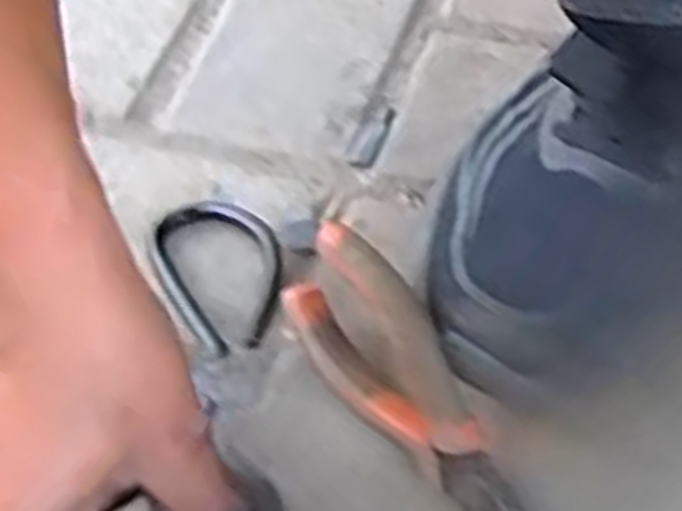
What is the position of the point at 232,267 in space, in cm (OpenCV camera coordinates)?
(-4.2, 0.5, 46.8)

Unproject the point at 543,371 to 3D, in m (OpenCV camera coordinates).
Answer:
(0.068, 0.039, 0.379)

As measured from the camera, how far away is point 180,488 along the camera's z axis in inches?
13.38

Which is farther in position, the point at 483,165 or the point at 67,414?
the point at 483,165

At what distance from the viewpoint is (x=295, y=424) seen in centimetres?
42.3

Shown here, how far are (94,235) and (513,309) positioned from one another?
137 mm

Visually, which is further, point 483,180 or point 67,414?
point 483,180

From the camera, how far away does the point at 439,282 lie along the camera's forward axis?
39.7 cm

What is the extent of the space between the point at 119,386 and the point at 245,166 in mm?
195

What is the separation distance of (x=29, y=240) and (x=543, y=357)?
0.163 metres

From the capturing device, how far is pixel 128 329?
323mm

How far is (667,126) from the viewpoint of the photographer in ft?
1.273

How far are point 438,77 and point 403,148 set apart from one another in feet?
0.143

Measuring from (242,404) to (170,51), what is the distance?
191 millimetres

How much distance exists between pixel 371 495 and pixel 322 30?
23.5 cm

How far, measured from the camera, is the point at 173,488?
34.0 centimetres

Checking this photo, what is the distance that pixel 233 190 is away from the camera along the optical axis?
1.611 feet

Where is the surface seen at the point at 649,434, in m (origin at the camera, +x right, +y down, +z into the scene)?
(0.111, 0.065, 0.400)

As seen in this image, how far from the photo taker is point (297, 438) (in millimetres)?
420

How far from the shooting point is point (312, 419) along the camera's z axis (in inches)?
16.67
